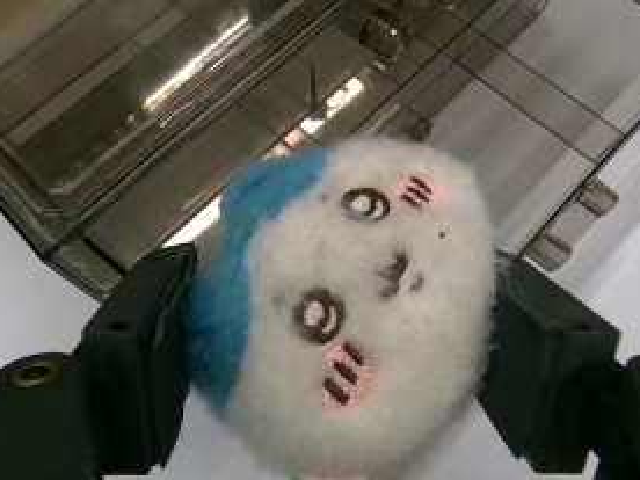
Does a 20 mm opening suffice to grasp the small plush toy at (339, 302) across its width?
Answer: No
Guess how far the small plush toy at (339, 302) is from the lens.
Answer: ~2.7 in
